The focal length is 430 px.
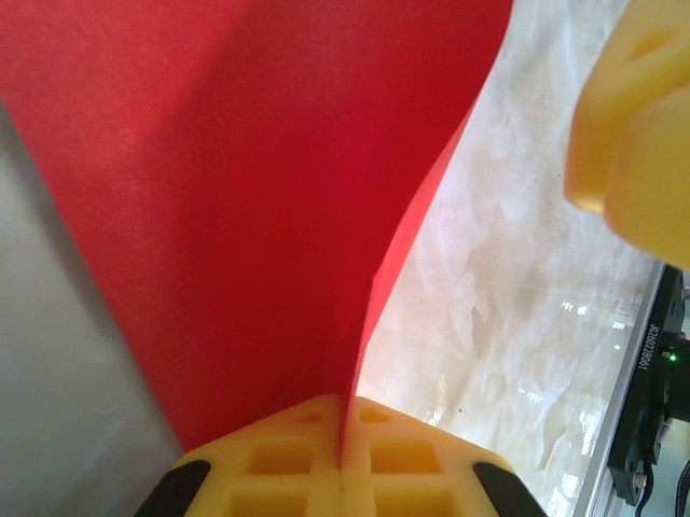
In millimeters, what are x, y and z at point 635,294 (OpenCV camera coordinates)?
(213, 23, 300)

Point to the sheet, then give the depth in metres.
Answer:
(216, 194), 0.077 metres

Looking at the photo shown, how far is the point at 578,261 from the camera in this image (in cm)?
21.1

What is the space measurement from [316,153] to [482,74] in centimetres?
7.4

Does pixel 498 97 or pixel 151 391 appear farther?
pixel 498 97

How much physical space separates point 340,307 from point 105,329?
0.049 meters

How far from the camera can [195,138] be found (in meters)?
0.073

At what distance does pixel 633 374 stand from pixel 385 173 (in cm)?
30.7

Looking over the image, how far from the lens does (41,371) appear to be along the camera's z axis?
0.060 metres

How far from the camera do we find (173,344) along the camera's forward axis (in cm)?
7.4

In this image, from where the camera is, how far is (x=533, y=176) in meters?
0.167

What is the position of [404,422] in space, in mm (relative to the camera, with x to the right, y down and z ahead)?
(12, 29, 77)

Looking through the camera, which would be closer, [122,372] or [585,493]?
[122,372]

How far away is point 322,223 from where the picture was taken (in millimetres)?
93

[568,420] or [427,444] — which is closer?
[427,444]

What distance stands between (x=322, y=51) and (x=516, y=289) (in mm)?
118

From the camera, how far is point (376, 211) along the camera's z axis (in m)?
0.104

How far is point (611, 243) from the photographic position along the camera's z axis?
0.817ft
